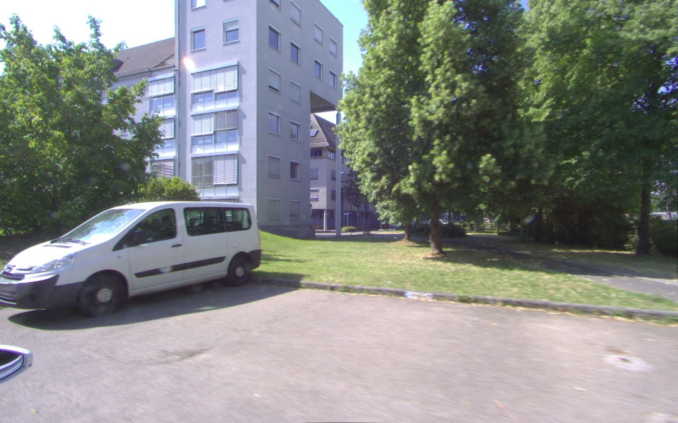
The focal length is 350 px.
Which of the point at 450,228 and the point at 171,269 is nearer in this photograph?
the point at 171,269

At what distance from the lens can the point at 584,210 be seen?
19.1 metres

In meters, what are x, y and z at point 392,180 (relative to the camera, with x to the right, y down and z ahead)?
(1.87, -1.28, 12.31)

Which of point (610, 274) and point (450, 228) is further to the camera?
point (450, 228)

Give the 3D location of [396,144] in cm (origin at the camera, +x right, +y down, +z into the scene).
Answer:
(202, -250, 1228)

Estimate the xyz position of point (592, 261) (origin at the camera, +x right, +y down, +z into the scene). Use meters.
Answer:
(9.34, 1.53, 12.81)

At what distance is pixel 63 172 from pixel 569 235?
25065 mm

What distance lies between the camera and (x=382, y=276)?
859 centimetres

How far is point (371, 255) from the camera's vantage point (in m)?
14.3

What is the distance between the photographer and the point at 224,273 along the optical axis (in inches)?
309

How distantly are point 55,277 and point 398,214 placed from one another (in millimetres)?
9733

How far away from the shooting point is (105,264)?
5.65 meters

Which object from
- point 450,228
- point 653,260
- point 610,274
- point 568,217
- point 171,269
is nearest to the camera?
point 171,269

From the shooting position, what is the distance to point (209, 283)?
8572mm

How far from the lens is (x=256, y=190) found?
79.4ft

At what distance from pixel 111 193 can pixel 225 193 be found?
12.4 meters

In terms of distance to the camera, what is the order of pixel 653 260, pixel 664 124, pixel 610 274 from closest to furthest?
pixel 610 274 < pixel 664 124 < pixel 653 260

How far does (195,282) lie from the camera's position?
7.27 meters

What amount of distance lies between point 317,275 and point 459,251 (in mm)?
10042

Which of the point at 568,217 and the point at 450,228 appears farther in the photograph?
the point at 450,228

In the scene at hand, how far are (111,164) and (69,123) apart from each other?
1.74m

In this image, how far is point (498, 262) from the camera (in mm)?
12459

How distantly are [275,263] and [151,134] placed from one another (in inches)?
271
